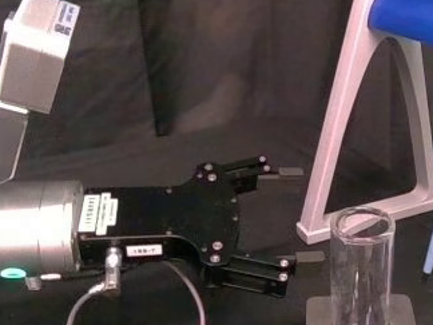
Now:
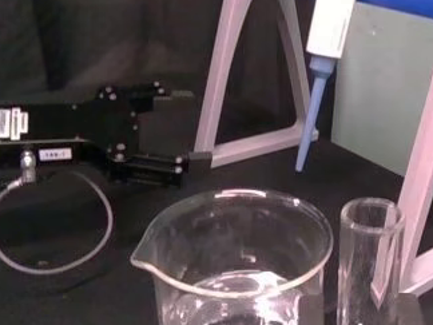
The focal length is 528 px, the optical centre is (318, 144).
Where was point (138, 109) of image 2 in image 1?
[240, 189]
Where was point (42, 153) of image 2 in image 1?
[129, 249]
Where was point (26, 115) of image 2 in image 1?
[115, 202]
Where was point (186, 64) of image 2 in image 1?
[294, 111]
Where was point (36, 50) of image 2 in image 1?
[146, 96]
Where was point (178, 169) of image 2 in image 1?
[283, 275]
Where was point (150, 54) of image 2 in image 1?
[258, 98]
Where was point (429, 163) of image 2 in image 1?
out of view
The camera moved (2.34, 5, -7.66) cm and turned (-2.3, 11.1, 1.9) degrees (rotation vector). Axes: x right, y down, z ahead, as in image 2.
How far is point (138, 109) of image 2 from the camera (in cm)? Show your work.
Same point in image 1: (240, 189)
Lens distortion: small
Corrected for the turn = (240, 189) rotated by (2.3, -11.1, -1.9) degrees = (133, 174)
Shift in y = 174 − 109 = 65 px
Pixels from centre = 174 − 144 = 30 px
Depth = (focal length × move down − pixels from centre × move ahead) ÷ shift = (528 × 5 − 30 × (-7.66)) ÷ 65 = (2640 − (-229.8)) ÷ 65 = 2869.8 ÷ 65 = 44.2 cm
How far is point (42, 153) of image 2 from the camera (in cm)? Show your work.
Same point in image 1: (129, 249)
Lens distortion: small
Corrected for the turn = (129, 249) rotated by (2.3, -11.1, -1.9) degrees = (9, 244)
Shift in y = 244 − 153 = 91 px
Pixels from centre = 244 − 144 = 100 px
Depth = (focal length × move down − pixels from centre × move ahead) ÷ shift = (528 × 5 − 100 × (-7.66)) ÷ 91 = (2640 − (-766)) ÷ 91 = 3406 ÷ 91 = 37.4 cm
